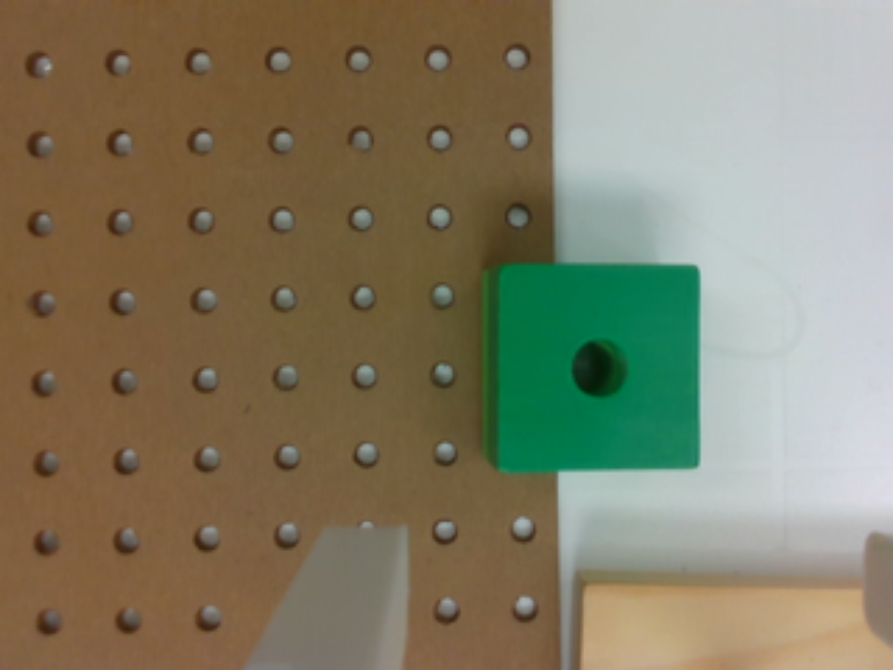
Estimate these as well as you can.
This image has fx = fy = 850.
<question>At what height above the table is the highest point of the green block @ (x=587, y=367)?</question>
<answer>1.3 in</answer>
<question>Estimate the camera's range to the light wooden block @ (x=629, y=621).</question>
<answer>10.5 in</answer>
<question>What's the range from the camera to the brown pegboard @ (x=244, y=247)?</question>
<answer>10.8 in</answer>
